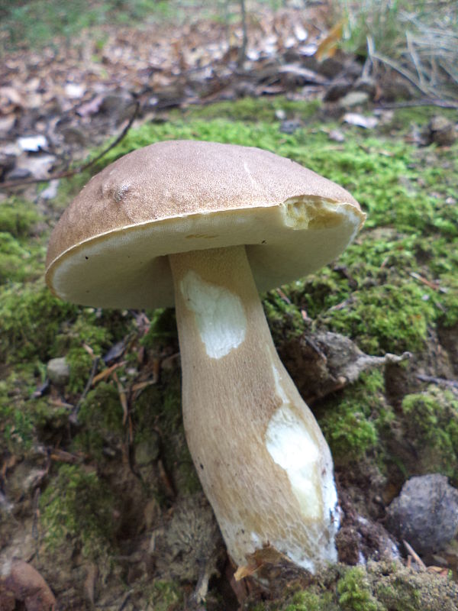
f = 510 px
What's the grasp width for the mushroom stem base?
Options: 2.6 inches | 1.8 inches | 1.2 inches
1.8 inches
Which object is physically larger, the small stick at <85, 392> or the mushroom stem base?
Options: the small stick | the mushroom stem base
the mushroom stem base
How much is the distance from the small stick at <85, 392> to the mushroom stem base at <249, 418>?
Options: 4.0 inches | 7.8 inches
4.0 inches
